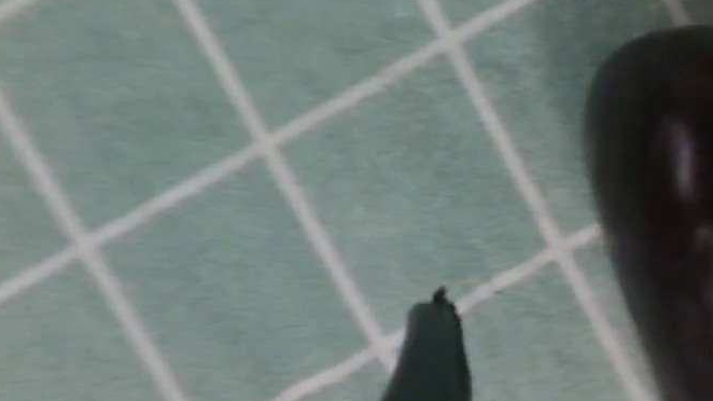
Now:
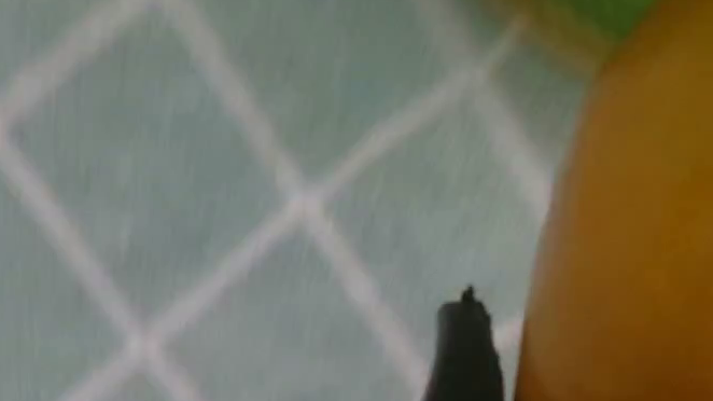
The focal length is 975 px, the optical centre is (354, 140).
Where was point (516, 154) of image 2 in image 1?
out of view
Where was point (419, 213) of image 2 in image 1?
out of view
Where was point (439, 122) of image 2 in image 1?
out of view
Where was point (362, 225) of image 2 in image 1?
out of view
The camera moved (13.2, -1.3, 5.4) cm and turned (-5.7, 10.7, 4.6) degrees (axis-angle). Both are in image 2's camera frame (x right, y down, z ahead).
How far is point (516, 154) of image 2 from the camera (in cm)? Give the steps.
In image 1: out of view, so can't triangulate
Depth by eye: about 18.4 cm
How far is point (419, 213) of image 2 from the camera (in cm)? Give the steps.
In image 1: out of view, so can't triangulate
Depth by eye: about 18.4 cm
